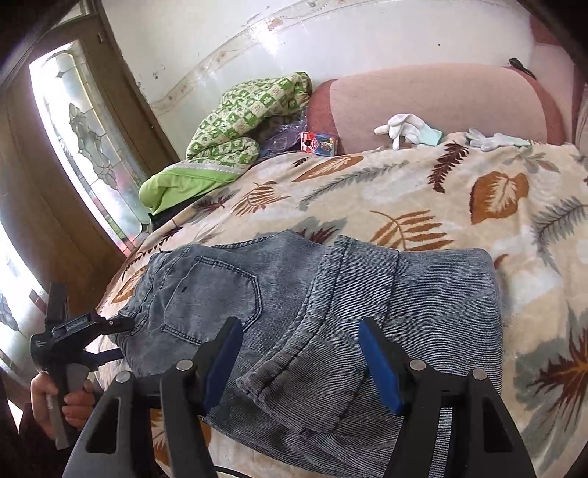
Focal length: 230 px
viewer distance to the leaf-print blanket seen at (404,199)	30 cm
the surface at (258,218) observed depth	42 cm
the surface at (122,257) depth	84 cm
